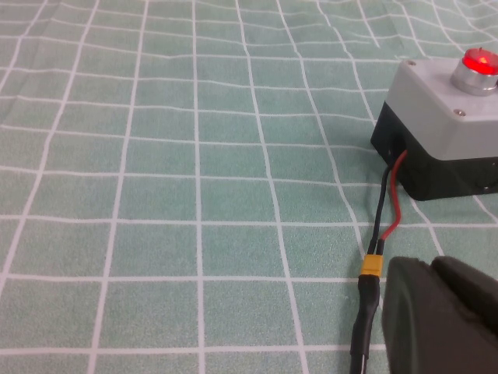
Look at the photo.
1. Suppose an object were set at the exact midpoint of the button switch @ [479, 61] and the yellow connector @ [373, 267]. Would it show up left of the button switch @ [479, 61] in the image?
yes
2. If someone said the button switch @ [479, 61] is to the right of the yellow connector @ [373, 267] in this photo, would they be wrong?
no
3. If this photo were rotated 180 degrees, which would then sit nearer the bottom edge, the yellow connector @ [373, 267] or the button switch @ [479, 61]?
the button switch
